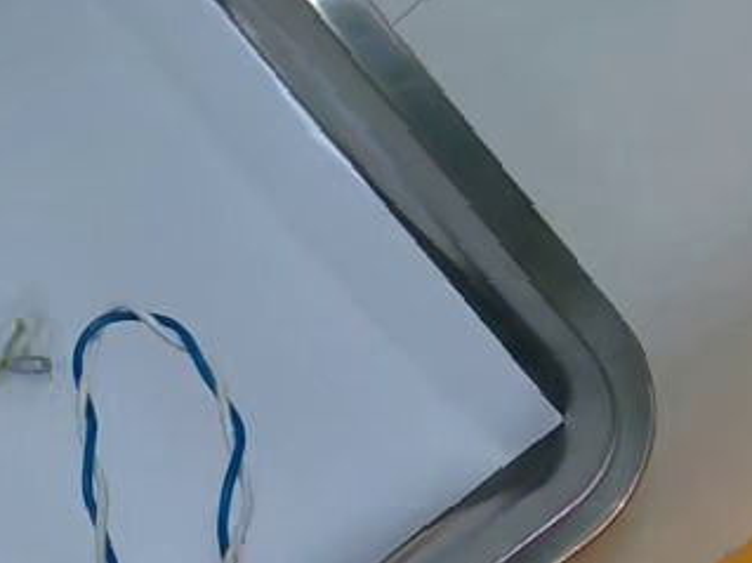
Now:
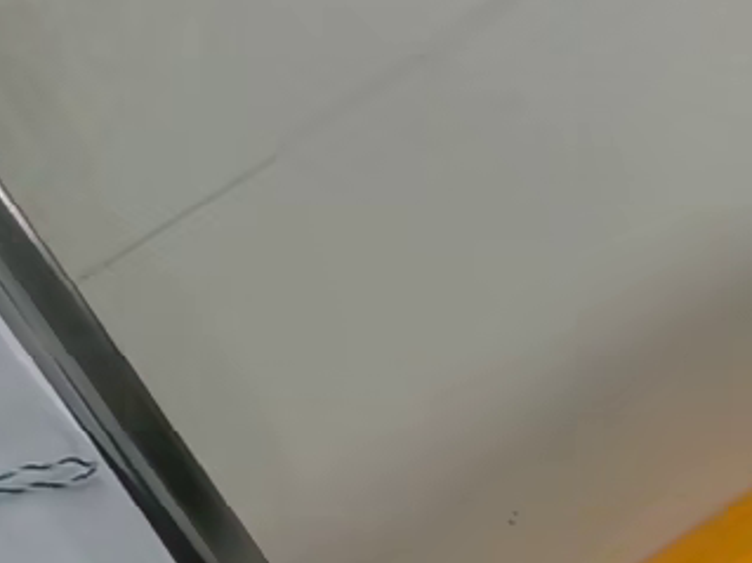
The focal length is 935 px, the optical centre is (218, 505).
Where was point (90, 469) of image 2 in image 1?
[399, 254]
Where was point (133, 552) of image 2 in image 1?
[452, 344]
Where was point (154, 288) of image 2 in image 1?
[456, 35]
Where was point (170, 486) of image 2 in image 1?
[511, 245]
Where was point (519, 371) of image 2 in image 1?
out of view
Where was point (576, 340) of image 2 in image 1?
out of view
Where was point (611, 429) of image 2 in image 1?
out of view
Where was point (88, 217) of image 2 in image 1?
out of view
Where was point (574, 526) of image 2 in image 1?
out of view
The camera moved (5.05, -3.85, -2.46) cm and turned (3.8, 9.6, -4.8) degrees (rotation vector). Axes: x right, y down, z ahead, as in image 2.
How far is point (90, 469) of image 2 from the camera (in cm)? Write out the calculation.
Match in image 1: (399, 254)
Lens distortion: small
With the camera's turn undone = (399, 254) rotated by (-3.8, -9.6, 4.8) degrees = (256, 333)
Shift in x = 256 − 90 = 166 px
Pixels from centre = 256 − 218 = 38 px
Depth = (focal length × move right − pixels from centre × move ahead) ÷ shift = (935 × 5.05 − 38 × (-2.46)) ÷ 166 = (4721.75 − (-93.48)) ÷ 166 = 4815.23 ÷ 166 = 29.0 cm
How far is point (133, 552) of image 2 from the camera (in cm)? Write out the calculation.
Match in image 1: (452, 344)
Lens distortion: small
With the camera's turn undone = (452, 344) rotated by (-3.8, -9.6, 4.8) degrees = (299, 424)
Shift in x = 299 − 133 = 166 px
Pixels from centre = 299 − 218 = 81 px
Depth = (focal length × move right − pixels from centre × move ahead) ÷ shift = (935 × 5.05 − 81 × (-2.46)) ÷ 166 = (4721.75 − (-199.26)) ÷ 166 = 4921.01 ÷ 166 = 29.6 cm
